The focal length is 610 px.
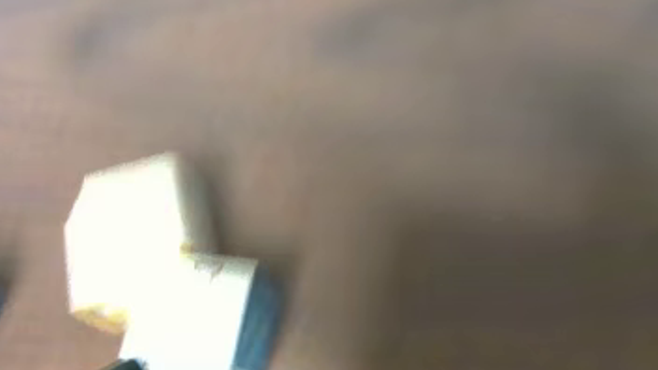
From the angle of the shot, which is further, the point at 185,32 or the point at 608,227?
the point at 185,32

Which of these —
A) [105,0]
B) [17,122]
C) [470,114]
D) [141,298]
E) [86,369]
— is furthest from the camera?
[105,0]

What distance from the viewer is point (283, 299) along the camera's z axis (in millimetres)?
213

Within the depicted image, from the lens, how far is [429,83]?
0.245 m

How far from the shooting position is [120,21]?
0.284 m

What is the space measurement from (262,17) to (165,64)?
1.79 inches

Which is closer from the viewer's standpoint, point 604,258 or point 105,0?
point 604,258

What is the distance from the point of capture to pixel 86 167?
0.251 m

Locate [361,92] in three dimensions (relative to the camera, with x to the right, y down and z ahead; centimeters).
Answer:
(1.4, -3.7, 24.7)

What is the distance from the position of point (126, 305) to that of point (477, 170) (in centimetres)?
12.6

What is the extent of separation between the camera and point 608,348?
0.187 meters

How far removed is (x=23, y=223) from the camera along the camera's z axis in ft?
0.800

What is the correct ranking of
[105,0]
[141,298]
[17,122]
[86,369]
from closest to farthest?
[141,298] → [86,369] → [17,122] → [105,0]

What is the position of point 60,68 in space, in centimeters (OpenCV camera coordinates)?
(-11.1, -4.9, 27.6)

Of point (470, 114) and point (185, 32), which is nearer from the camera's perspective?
point (470, 114)

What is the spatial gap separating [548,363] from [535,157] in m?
0.077

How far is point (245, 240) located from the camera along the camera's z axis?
8.89 inches

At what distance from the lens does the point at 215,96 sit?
0.845ft

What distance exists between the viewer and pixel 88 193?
0.695 feet

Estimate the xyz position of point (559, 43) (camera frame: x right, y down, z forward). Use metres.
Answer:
(0.097, -0.060, 0.244)

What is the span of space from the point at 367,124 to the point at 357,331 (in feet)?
0.268

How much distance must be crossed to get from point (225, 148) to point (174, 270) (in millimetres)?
65

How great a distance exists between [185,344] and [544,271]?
0.118 meters
